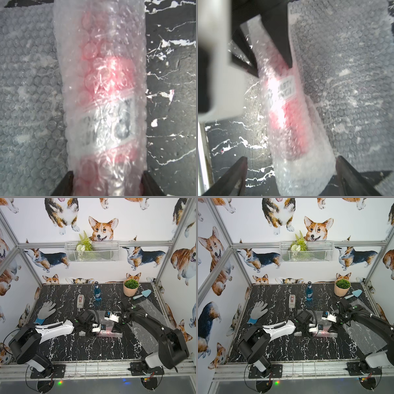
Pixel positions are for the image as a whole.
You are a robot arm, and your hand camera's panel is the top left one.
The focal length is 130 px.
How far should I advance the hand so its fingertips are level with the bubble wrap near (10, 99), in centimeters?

about 9.1 cm

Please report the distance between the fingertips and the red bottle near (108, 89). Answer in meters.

about 0.059 m

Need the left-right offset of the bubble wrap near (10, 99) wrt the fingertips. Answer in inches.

4.9 in left

